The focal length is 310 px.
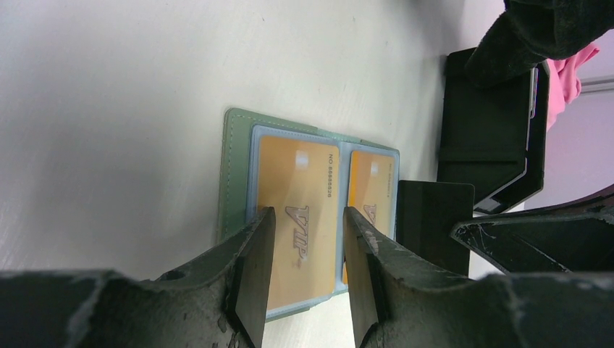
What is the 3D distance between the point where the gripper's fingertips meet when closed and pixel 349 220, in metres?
0.031

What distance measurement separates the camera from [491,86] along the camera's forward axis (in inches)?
11.57

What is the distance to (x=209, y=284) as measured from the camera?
63mm

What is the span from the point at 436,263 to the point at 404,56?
170mm

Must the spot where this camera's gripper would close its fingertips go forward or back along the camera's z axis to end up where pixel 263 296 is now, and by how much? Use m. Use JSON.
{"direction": "back", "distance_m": 0.038}

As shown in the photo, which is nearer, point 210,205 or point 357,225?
point 357,225

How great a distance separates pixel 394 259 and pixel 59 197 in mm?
105

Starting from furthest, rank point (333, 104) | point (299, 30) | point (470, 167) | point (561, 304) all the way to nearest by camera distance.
point (470, 167)
point (333, 104)
point (299, 30)
point (561, 304)

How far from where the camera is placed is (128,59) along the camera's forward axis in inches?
4.42

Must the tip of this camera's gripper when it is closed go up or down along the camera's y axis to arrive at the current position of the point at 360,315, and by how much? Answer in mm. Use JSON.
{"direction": "down", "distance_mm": 25}

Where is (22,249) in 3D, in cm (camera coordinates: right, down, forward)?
(-8.7, 2.2, 9.3)

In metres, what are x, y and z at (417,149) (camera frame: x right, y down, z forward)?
(0.098, -0.024, 0.290)

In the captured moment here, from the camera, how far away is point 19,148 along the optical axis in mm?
92

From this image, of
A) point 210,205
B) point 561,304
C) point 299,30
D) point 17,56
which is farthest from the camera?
point 299,30

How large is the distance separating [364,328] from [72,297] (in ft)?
0.251

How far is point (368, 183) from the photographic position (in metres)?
0.213

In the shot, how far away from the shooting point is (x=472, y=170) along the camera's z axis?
297 mm

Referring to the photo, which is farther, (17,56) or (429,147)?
(429,147)

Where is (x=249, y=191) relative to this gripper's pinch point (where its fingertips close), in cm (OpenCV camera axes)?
(-2.7, -1.1, -0.6)

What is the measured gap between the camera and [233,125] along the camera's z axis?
140mm

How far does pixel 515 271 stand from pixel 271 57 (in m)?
0.199

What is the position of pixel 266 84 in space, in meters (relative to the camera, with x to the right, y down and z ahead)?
(-0.023, -0.046, 0.159)

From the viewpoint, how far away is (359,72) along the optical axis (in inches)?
8.60

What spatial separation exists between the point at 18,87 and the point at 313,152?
4.76 inches

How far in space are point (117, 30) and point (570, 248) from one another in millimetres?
252

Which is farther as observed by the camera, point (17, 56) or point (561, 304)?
point (17, 56)

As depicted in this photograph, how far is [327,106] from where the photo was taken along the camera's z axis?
0.195 metres
